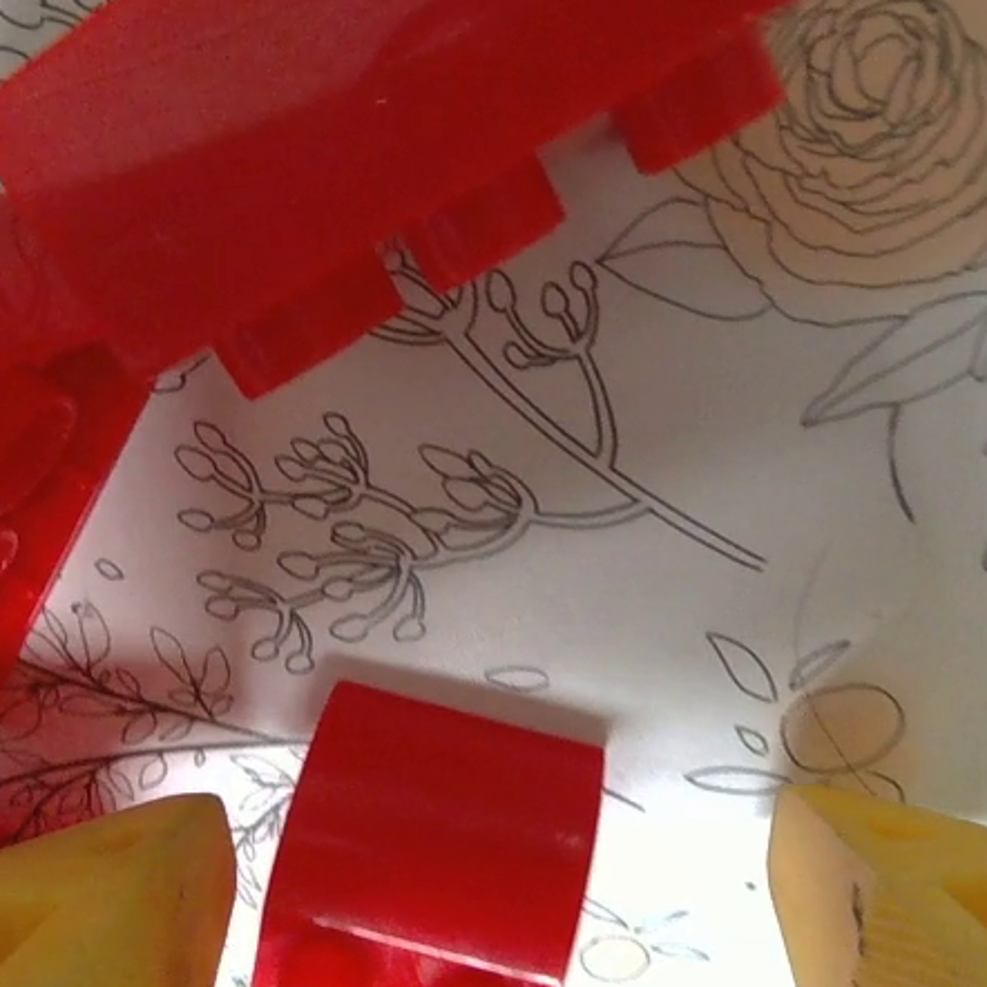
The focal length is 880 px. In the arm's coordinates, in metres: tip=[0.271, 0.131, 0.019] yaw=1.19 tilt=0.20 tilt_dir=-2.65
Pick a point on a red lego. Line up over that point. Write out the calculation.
Red lego: at (436, 842)
Where the gripper would land: (502, 829)
Gap right in the picture ≈ -0.006 m
Gap up in the picture ≈ 0.002 m
Picture right, in the arm's axes = (cos(yaw), sin(yaw)) = (cos(1.19), sin(1.19)) = (0.372, 0.928)
Picture up, in the arm's axes = (-sin(yaw), cos(yaw)) = (-0.928, 0.372)
Move = gap right × picture right + gap up × picture up = -0.006 × (0.372, 0.928) + 0.002 × (-0.928, 0.372) = (-0.004, -0.005) m
Goal = tip + move = (0.271, 0.131) + (-0.004, -0.005) = (0.267, 0.126) m
Length of the move = √((-0.004)² + (-0.005)²) = 0.006 m
Already lined up (within 0.02 m)? 0.006 < 0.02, so yes
